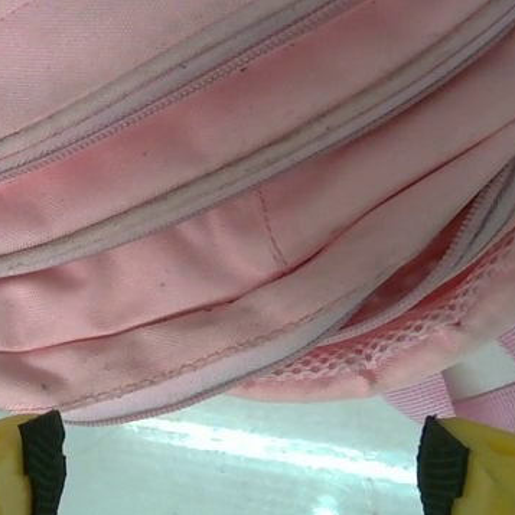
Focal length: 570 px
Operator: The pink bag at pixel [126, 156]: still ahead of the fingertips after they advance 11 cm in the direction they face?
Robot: no
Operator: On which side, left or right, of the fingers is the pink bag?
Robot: left
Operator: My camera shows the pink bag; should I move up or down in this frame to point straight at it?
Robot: up
